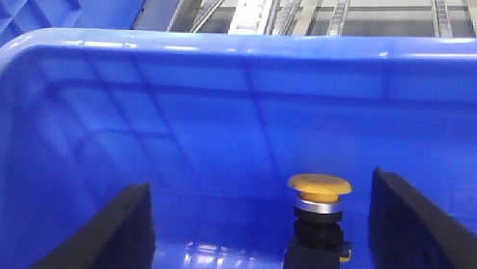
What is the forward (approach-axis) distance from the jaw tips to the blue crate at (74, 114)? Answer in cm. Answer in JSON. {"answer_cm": 17}
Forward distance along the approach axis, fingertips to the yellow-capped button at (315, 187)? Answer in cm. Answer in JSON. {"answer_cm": 13}
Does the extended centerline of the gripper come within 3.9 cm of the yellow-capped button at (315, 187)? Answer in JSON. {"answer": false}
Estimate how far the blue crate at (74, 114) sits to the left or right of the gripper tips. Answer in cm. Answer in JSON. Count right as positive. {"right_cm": -11}
